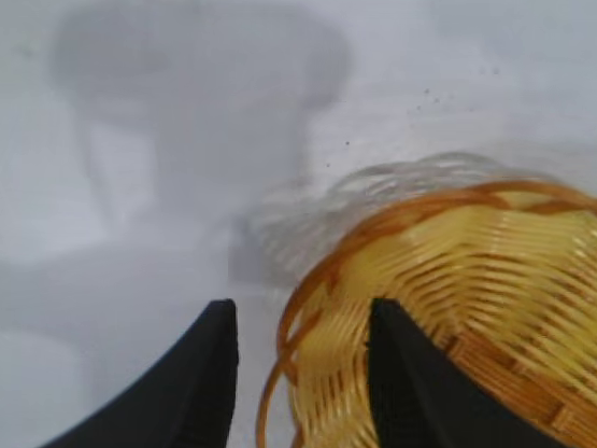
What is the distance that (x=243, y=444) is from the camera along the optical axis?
187mm

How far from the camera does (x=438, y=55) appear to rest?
168mm

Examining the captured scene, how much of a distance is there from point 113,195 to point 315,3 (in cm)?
8.6

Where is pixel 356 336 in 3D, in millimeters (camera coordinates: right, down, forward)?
(18, 36, 176)

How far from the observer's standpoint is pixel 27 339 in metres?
0.183

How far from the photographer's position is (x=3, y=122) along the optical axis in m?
0.174

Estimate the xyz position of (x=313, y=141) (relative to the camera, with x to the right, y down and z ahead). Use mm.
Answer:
(5, -26, 173)

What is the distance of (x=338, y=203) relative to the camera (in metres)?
0.175

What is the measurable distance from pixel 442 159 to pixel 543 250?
0.040 meters

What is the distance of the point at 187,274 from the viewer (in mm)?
179

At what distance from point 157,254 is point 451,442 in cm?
12.7

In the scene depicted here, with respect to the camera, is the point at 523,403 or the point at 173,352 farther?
the point at 523,403

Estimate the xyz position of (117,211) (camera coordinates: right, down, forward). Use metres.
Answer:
(-0.057, -0.004, 0.177)

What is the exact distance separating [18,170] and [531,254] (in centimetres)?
16.0

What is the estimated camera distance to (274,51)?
16.9 centimetres

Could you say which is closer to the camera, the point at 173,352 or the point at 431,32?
the point at 173,352

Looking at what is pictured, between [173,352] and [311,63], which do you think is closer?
[173,352]

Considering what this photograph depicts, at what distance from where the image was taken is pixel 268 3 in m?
0.167

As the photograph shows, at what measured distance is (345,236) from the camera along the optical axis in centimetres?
17.7

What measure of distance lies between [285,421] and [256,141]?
93mm

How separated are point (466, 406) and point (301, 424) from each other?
0.116 metres
